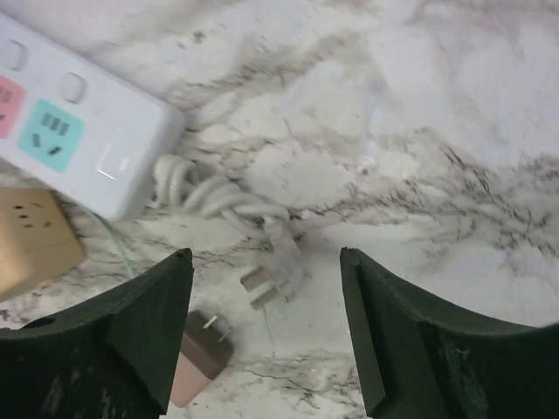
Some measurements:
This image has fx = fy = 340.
(1) need to line the fingers up with the teal outlet at [51, 137], which way, left or right? Tell me briefly.
Solution: Left, no doubt.
(2) How deep is the socket at [41, 248] relative to the fingertips, in the gripper's pointing direction? Tell me briefly.
Solution: 34 mm from the fingertips.
(3) how far is the socket at [41, 248] off the gripper centerline, left or right? Tell me briefly.
Solution: 138 mm left to line up with the socket at [41, 248].
